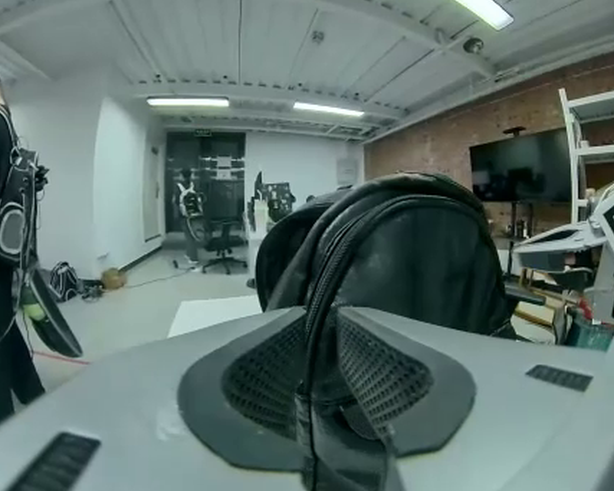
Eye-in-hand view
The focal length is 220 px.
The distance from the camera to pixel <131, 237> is three hundred centimetres.
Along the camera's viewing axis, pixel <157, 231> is four hundred centimetres out.
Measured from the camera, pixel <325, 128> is four hundred twenty-one centimetres away.
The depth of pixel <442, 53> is one hundred fifty-five centimetres.
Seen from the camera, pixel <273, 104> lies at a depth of three hundred forty-nine centimetres.
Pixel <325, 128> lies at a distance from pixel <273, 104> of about one hundred twenty-seven centimetres.
